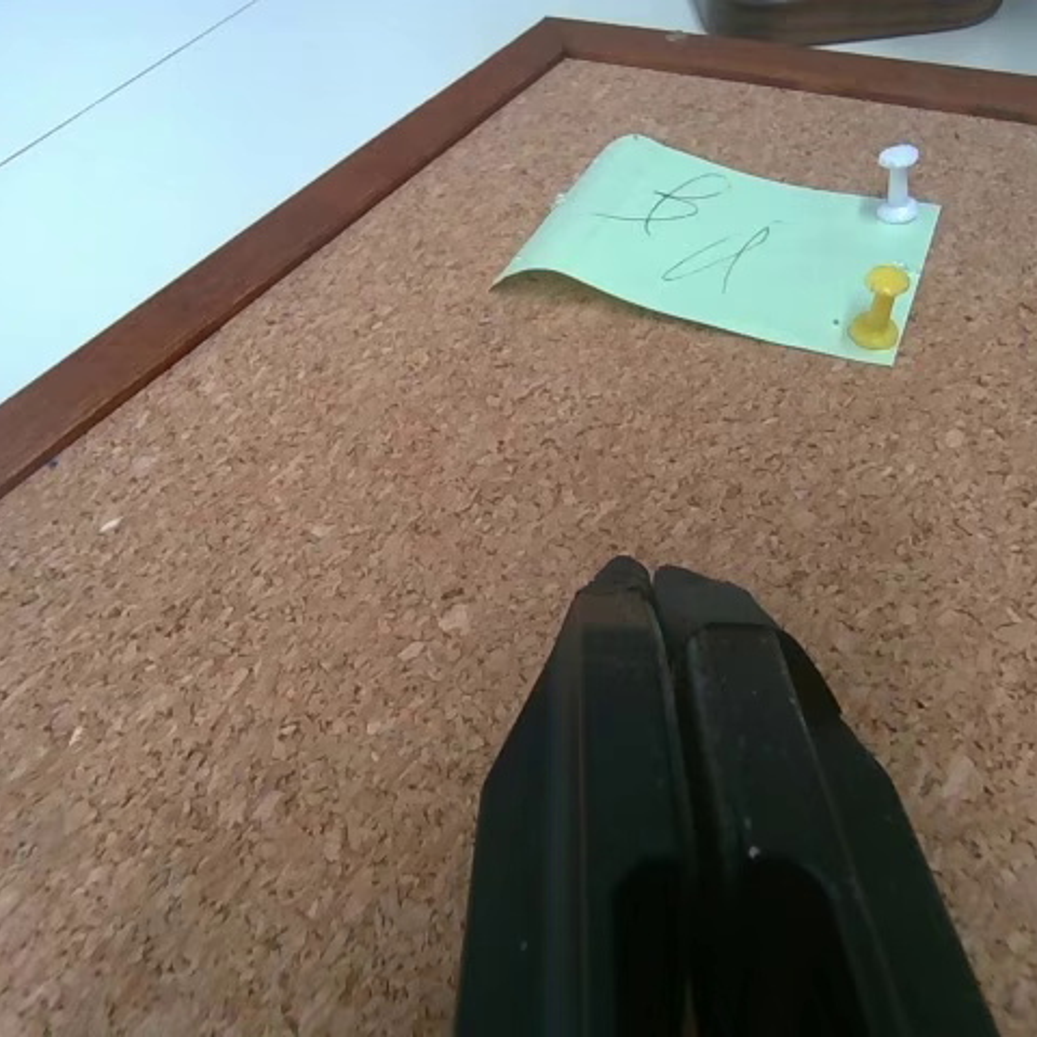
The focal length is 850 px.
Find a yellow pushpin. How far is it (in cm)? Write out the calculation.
Pixel: (873, 329)
Edges: (870, 349), (887, 267)
Apparent size = √((887 − 870)² + (349 − 267)²) = 84 px
Physical size ≈ 1.3 cm
Distance from the camera = focal length × physical size ÷ apparent size = 850 × 1.3 ÷ 84 = 13.2 cm
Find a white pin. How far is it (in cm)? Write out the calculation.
Pixel: (897, 210)
Edges: (897, 145), (897, 223)
Apparent size = 223 − 145 = 78 px
Physical size ≈ 1.4 cm
Distance from the camera = focal length × physical size ÷ apparent size = 850 × 1.4 ÷ 78 = 15.3 cm
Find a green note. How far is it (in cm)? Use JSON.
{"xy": [681, 236], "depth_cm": 15.9}
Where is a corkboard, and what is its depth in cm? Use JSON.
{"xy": [206, 685], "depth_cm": 10.5}
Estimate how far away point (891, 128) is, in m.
0.181
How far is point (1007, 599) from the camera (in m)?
0.103
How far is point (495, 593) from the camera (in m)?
0.111
